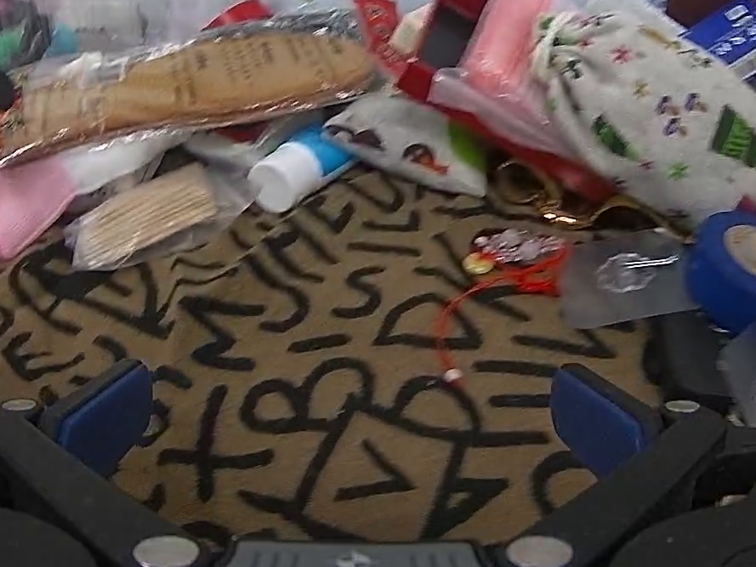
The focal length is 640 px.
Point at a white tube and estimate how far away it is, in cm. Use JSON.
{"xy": [299, 170], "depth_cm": 30.9}
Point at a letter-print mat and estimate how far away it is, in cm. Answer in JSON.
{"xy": [355, 327], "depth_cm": 24.1}
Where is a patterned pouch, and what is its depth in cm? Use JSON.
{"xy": [678, 106], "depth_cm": 24.1}
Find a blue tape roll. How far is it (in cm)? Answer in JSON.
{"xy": [750, 272], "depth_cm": 19.9}
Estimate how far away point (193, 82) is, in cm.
32.1
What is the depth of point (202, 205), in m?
0.304
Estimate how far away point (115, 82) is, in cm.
32.4
